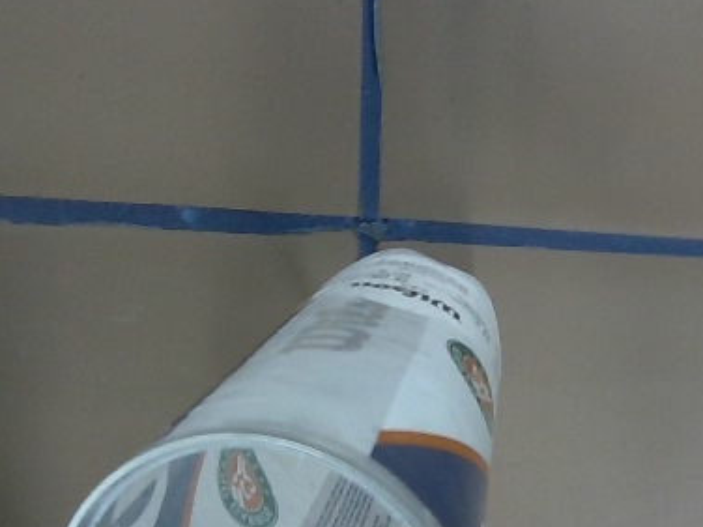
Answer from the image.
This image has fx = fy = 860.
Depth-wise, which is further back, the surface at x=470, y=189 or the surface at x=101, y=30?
The surface at x=470, y=189
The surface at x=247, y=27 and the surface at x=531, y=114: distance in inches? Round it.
6 inches
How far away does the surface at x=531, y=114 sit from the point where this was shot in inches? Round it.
16 inches
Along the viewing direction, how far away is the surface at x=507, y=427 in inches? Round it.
16 inches
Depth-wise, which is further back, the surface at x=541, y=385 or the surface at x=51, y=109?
The surface at x=541, y=385
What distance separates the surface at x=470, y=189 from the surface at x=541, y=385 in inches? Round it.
4 inches
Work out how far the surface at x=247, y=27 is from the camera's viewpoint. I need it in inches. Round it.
14 inches
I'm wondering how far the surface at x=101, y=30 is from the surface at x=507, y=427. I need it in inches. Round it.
10 inches
